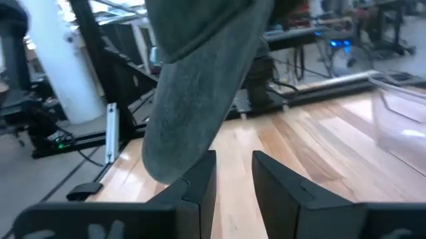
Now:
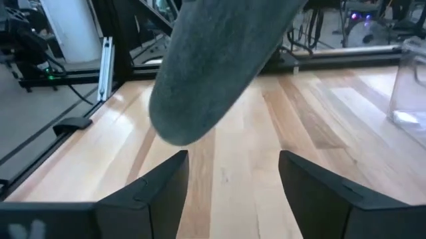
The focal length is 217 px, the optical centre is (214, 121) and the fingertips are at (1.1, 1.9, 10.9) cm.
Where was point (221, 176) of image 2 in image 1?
[229, 223]
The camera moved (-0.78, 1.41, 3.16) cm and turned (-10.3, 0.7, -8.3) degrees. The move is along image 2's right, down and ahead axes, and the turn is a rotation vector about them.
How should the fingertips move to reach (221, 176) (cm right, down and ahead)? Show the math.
Match in image 1: (229, 223)
Lens distortion: small
Corrected for the turn = (229, 223) rotated by (10.3, -0.7, 8.3) degrees = (214, 180)
Shift in x = 214 - 221 = -7 px, too small to triangulate
Depth ≈ 24.7 cm
Right of the camera = (x - centre x) × depth / focal length = (221 - 214) × 24.7 / 217 = 0.8 cm
Down from the camera = (y - centre y) × depth / focal length = (176 - 121) × 24.7 / 217 = 6.3 cm
Offset = (right, down, depth) - fingertips = (0.8, 6.3, 24.7) - (1.1, 1.9, 10.9) = (-0.3, 4.4, 13.8) cm
Between the fingers? no
